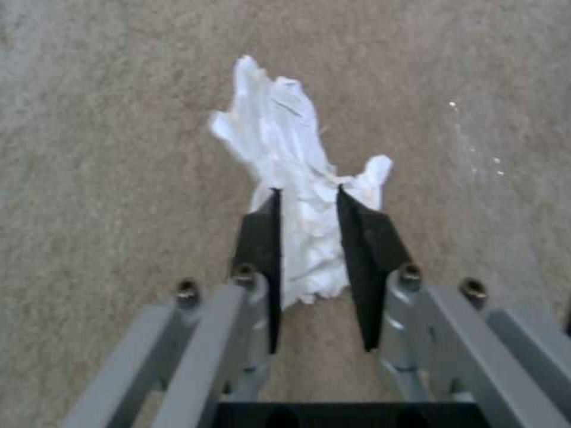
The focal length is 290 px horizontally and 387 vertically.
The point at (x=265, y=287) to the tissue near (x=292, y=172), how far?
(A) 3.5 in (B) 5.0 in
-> (A) 3.5 in
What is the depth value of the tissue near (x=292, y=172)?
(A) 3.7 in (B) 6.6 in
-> (B) 6.6 in
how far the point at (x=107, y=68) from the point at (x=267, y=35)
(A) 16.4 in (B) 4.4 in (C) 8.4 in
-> (B) 4.4 in
